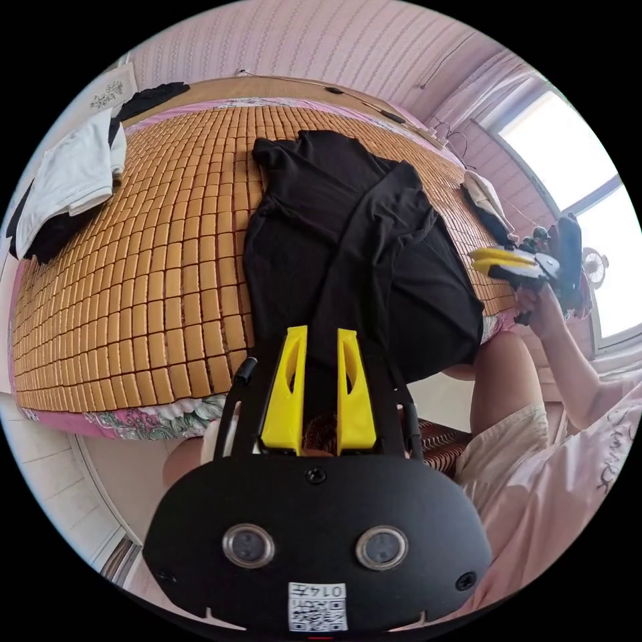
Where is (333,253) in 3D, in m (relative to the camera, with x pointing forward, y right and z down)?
(0.263, 0.014, -0.109)

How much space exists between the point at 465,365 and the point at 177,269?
2.398 ft

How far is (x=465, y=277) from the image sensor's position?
0.358 meters

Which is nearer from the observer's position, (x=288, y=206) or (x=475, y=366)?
(x=288, y=206)

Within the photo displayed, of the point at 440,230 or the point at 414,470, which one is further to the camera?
the point at 440,230

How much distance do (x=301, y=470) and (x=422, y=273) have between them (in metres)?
0.353

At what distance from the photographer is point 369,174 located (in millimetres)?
350

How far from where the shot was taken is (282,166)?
0.855 ft

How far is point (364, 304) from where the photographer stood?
26.3 centimetres

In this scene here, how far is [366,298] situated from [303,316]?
9.7 centimetres

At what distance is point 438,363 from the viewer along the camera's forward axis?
32.4cm

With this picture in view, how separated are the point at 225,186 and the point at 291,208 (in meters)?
0.135

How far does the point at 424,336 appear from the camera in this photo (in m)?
0.300

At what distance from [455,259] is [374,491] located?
0.483m

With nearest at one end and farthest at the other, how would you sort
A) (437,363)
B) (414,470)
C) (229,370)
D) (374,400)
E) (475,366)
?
(414,470), (374,400), (229,370), (437,363), (475,366)

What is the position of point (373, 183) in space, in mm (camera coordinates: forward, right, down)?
(344, 112, -326)

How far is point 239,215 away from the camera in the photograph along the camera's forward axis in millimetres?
236

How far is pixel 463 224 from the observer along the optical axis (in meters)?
0.447

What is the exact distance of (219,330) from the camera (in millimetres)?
200

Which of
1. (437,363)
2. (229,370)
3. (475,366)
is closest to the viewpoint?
(229,370)

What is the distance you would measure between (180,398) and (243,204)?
0.287m

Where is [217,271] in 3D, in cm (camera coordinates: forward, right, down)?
(21.4, -13.9, -7.3)

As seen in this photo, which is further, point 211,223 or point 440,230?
point 440,230
